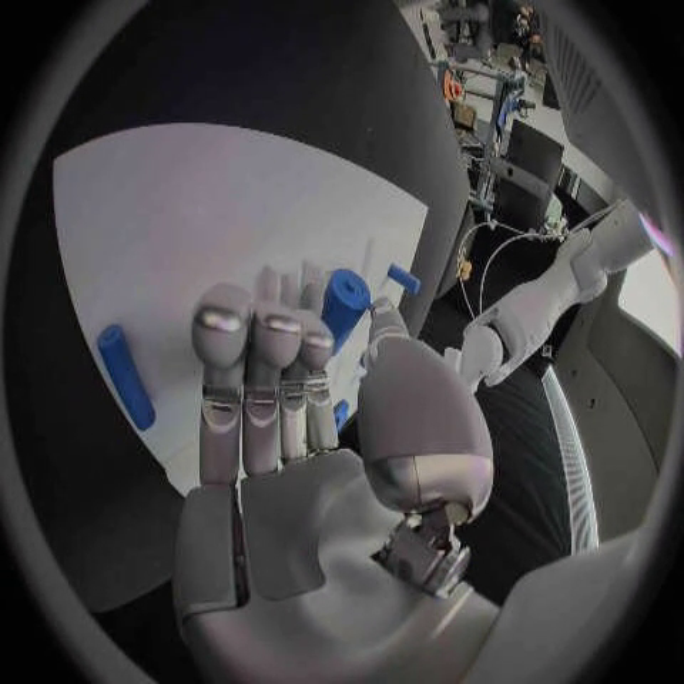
Query: How far does point (x=349, y=442) sit from the short blue plastic cylinder at (x=342, y=304)? Tell me briefly.
Result: Just about 880 millimetres.
Query: Please report the distance between the lens and the short blue plastic cylinder at (x=342, y=304). Answer in a sentence.
Result: The short blue plastic cylinder at (x=342, y=304) sits about 140 millimetres away.
Query: What is the depth value of point (x=194, y=195)? Tell me briefly.
Result: Approximately 68 millimetres.
Query: What distance separates point (x=403, y=157) from point (x=324, y=151)? Tell me briefly.
Result: 125 millimetres
